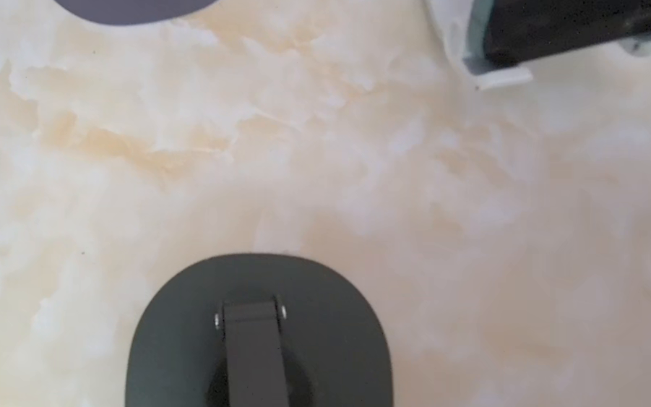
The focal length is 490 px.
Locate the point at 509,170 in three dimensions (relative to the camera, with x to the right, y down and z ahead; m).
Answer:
(0.058, -0.010, 0.173)

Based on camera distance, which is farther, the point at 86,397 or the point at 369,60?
the point at 369,60

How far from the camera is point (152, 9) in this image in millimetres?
162

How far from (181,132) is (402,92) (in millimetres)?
75

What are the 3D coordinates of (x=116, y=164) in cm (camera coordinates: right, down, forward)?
(-6.9, -1.2, 15.1)

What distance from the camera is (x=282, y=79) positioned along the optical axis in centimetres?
16.6

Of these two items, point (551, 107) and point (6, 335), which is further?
point (551, 107)

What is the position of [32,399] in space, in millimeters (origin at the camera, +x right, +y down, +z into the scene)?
(-91, 57, 135)

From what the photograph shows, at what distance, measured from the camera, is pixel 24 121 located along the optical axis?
0.487 ft

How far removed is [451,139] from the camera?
0.564 feet

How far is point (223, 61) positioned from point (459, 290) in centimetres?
10.4

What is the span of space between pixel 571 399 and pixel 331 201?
94mm

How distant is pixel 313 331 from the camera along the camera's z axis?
0.496ft

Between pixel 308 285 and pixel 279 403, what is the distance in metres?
0.05

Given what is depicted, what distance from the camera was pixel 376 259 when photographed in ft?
0.53

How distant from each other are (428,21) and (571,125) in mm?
57

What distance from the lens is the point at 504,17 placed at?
14.4 cm

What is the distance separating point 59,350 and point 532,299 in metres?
0.15

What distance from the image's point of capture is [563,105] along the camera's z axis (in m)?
0.18

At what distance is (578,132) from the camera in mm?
180

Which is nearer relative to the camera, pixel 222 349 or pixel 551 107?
pixel 222 349
